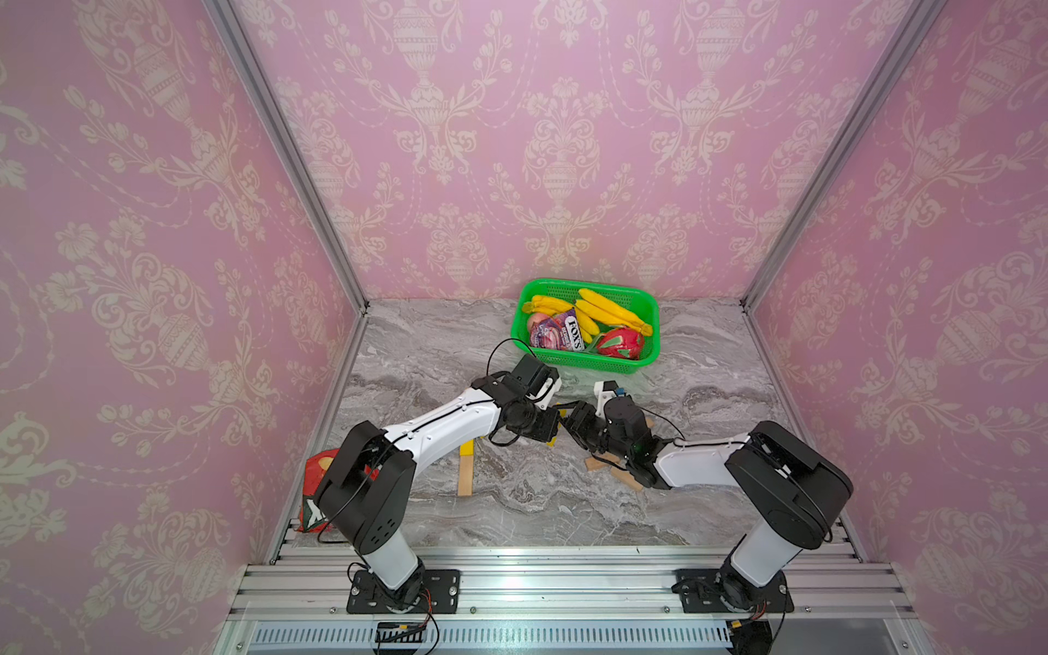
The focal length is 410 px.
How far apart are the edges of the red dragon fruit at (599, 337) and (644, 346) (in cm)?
11.5
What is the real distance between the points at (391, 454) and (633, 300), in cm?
83.7
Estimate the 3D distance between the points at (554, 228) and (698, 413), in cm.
59.1
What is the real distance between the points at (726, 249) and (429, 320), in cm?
86.1
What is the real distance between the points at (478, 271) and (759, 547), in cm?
91.3
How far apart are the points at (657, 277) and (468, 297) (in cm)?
57.3
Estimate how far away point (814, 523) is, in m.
0.450
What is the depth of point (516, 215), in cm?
103.1
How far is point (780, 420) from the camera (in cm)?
98.4
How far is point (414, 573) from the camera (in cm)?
65.1
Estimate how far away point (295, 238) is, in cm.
93.8
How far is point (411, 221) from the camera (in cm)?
104.5
